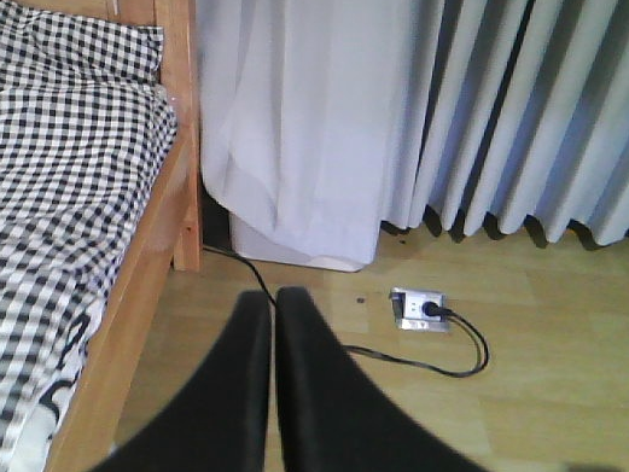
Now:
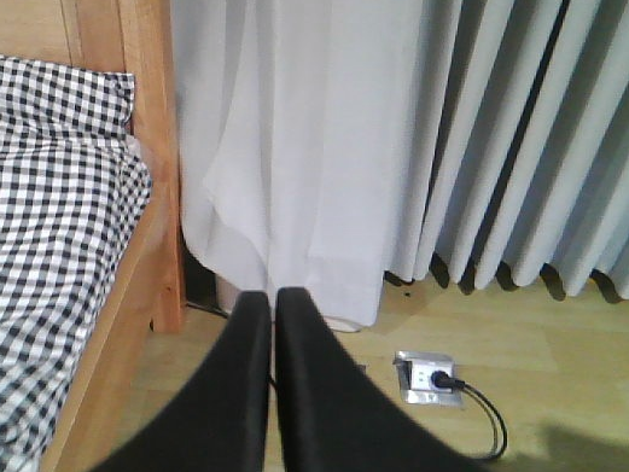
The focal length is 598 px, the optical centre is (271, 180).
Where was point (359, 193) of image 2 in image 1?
[359, 140]
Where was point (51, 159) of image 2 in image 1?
[96, 95]
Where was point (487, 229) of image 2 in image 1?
[475, 181]
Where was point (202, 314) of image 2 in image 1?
[217, 256]
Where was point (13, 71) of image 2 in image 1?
[60, 24]
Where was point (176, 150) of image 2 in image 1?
[198, 99]
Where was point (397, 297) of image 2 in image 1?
[393, 244]
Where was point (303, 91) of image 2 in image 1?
[310, 45]
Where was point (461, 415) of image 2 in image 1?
[449, 339]
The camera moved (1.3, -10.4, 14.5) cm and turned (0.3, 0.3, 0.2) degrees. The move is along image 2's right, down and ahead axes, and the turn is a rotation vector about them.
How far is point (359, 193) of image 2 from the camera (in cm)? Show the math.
Match in image 1: (359, 140)
Lens distortion: small
Corrected for the turn = (359, 140) rotated by (-0.3, -0.3, -0.2) degrees = (356, 143)
Disparity in y = 143 - 193 = -50 px
Pixels from centre = 143 - 180 = -37 px
Depth = (focal length · move down - pixels from centre · move ahead) / disparity = (598 · (-10.4) - (-37) · 14.5) / (-50) = (-6219.2 - (-536.5)) / (-50) = -5682.7 / (-50) = 113.7 cm
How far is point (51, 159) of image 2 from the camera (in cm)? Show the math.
Match in image 1: (96, 95)
Lens distortion: small
Corrected for the turn = (96, 95) rotated by (-0.3, -0.3, -0.2) degrees = (92, 99)
Disparity in y = 99 - 159 = -60 px
Pixels from centre = 99 - 180 = -81 px
Depth = (focal length · move down - pixels from centre · move ahead) / disparity = (598 · (-10.4) - (-81) · 14.5) / (-60) = (-6219.2 - (-1174.5)) / (-60) = -5044.7 / (-60) = 84.1 cm
